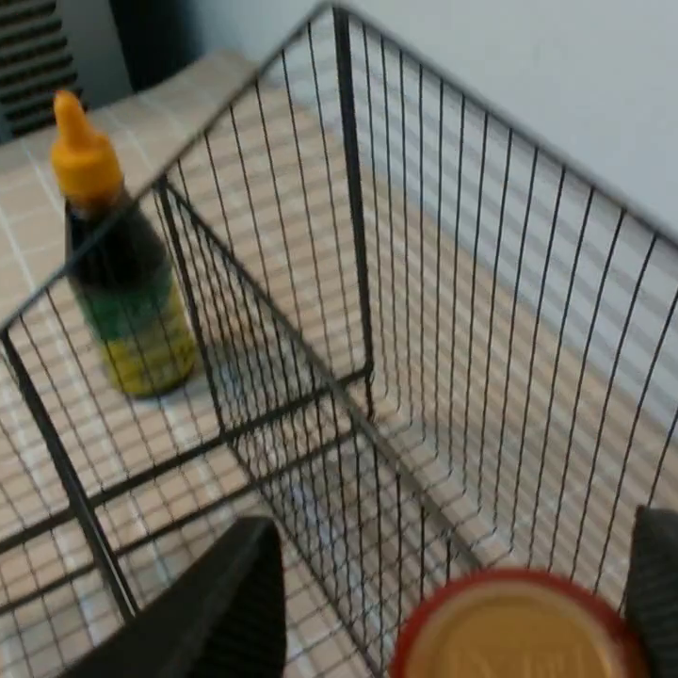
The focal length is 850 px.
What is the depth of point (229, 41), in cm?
96.9
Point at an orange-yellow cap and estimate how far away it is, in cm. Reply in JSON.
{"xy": [85, 163], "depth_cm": 44.7}
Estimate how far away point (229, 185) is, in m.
0.762
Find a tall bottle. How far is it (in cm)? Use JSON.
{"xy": [122, 281], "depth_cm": 48.3}
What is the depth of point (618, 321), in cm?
53.4
